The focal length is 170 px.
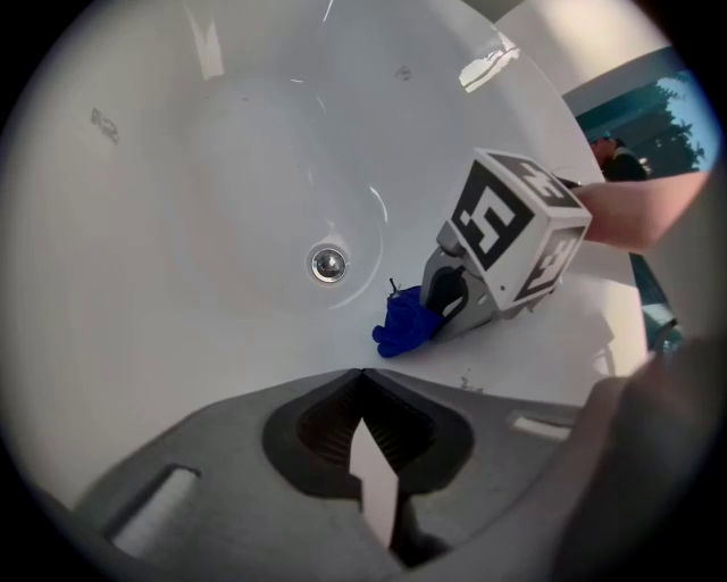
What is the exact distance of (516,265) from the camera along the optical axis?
7.8cm

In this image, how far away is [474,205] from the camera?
9.3cm

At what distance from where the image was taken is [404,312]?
21.4cm

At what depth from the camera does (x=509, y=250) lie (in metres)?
0.08

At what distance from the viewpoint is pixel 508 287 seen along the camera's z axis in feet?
0.28

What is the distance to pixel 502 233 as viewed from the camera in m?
0.08

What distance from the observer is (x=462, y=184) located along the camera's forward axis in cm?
9.6

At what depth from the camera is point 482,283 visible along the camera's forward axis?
133 mm

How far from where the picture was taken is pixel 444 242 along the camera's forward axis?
0.13 meters
